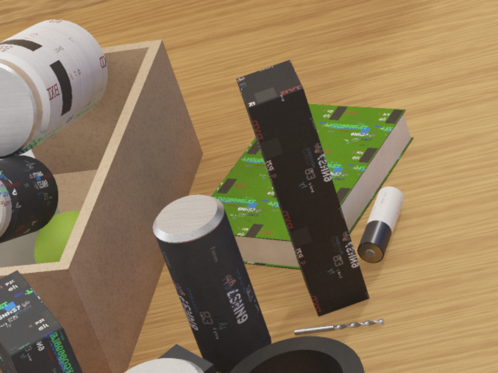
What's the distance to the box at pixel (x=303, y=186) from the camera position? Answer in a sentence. The depth is 140 cm.
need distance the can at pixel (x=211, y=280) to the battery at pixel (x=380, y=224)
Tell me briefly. About 18 cm apart.
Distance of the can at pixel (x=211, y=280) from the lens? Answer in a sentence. That's 138 cm.
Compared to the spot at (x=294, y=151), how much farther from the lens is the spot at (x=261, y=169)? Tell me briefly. Just about 21 cm.
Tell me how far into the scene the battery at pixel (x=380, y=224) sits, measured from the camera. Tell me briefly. Estimated at 150 cm.
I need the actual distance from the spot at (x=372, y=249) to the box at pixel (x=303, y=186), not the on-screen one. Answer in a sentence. That's roughly 12 cm.
